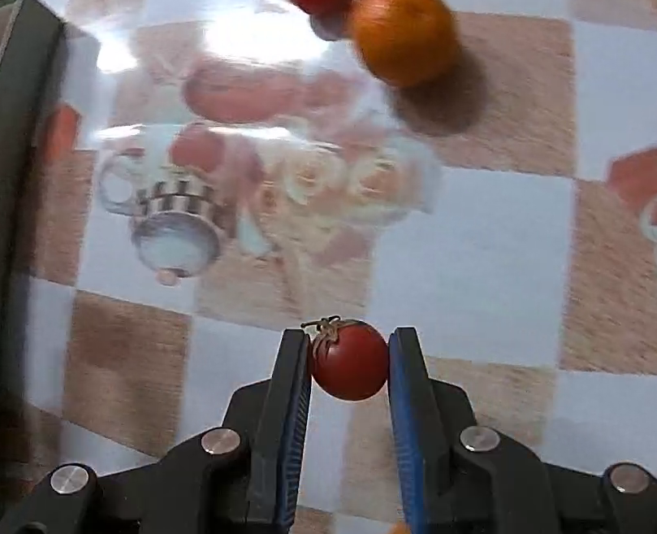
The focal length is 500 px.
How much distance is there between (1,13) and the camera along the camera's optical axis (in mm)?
218

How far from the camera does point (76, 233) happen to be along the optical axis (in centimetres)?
21.0

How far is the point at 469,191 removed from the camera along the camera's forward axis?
16.3 cm

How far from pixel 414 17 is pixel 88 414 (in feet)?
0.675

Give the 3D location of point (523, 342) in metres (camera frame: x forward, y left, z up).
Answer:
(0.154, -0.063, -0.026)

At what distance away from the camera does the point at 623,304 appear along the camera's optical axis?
14.5 centimetres

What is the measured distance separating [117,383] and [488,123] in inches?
7.06

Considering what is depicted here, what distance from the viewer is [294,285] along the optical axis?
0.177 meters

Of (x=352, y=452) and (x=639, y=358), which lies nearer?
(x=639, y=358)

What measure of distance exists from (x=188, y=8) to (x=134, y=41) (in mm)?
32

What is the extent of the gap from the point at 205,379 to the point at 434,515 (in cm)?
13.3

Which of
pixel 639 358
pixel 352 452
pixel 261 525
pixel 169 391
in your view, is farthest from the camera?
pixel 169 391

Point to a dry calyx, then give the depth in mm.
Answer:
(330,329), 124 mm

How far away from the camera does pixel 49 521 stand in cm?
5.6

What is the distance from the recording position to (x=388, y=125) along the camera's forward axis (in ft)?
0.569

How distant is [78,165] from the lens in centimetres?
21.4

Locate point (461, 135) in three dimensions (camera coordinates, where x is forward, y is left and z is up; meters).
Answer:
(0.166, -0.046, 0.045)

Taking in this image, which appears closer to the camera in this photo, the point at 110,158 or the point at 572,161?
the point at 572,161
